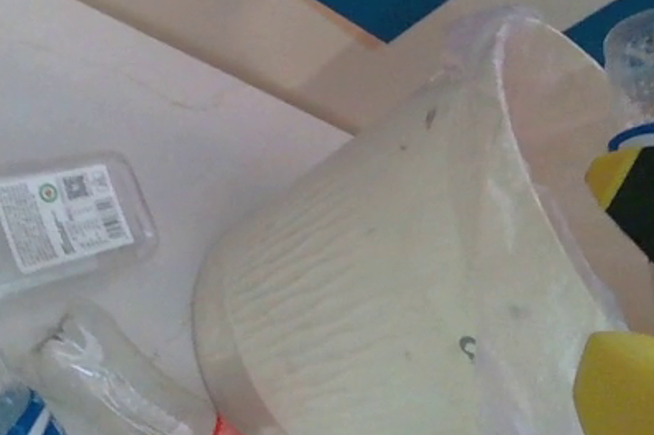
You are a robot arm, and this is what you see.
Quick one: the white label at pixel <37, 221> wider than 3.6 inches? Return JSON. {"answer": false}
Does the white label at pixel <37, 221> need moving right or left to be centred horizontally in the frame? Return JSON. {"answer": "right"}
